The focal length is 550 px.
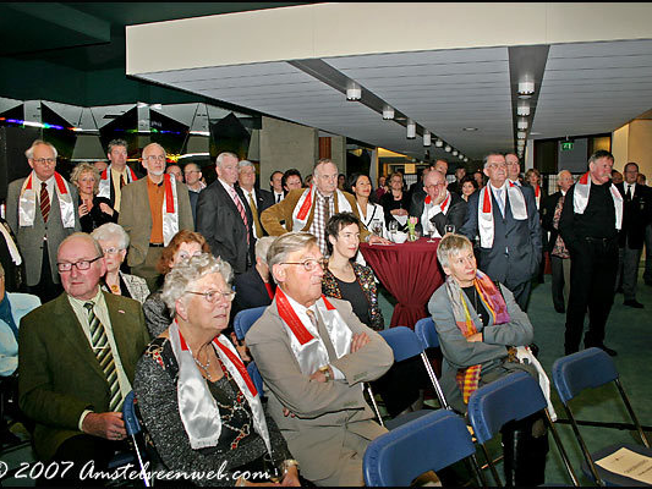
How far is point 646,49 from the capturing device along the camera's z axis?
4.69 meters

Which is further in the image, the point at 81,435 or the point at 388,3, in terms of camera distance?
the point at 388,3

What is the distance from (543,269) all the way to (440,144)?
676 cm

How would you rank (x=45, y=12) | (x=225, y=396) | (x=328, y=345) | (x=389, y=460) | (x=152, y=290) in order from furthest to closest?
(x=45, y=12) > (x=152, y=290) > (x=328, y=345) > (x=225, y=396) > (x=389, y=460)

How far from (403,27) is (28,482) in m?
4.32

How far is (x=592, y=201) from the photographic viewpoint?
480cm

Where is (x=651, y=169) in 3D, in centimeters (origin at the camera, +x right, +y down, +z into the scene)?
(666, -154, 1119)

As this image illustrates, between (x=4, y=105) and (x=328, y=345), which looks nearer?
(x=328, y=345)

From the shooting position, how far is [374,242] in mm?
5111

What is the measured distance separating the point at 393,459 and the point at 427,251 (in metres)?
3.26

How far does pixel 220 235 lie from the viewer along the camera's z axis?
15.9 ft

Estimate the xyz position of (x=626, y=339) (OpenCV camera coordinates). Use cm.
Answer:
(312, 98, 567)

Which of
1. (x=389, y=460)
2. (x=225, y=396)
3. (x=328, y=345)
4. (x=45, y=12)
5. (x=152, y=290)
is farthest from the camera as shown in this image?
(x=45, y=12)

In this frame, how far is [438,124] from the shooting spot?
34.2 feet

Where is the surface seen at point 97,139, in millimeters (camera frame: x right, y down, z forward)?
(-2903, -1328, 7047)

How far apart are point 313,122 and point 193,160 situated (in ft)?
8.40

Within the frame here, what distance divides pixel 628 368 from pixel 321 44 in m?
3.99

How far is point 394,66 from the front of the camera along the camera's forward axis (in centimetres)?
549

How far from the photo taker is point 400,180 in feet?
28.1

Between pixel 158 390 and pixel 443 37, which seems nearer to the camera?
pixel 158 390

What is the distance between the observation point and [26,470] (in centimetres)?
248

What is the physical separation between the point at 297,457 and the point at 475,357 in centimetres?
121

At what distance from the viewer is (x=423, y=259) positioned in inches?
190
